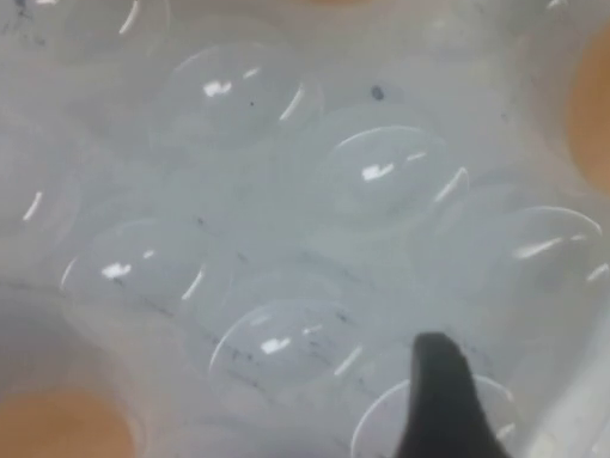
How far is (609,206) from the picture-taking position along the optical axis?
0.217 m

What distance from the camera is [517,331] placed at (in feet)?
0.727

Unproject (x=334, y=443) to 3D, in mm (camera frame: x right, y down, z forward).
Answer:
(9, 67, 223)

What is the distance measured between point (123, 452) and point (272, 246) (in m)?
0.073

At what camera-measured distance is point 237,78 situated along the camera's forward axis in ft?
0.702

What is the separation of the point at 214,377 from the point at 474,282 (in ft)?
0.275

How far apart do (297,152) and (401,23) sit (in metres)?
0.047

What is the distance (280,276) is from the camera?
220mm

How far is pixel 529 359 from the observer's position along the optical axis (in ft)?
0.734

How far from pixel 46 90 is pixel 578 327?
0.576 ft

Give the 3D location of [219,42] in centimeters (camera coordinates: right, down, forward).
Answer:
(-2.5, -5.4, 21.2)

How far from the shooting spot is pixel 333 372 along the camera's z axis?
22.1cm

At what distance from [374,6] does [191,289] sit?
9.9 centimetres

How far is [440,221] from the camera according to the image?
8.47 inches

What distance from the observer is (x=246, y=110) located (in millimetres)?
215

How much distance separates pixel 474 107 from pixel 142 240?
10.6 centimetres

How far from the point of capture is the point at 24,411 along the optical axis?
20.1 centimetres

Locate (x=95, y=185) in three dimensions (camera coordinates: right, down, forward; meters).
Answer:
(-0.063, -0.013, 0.218)
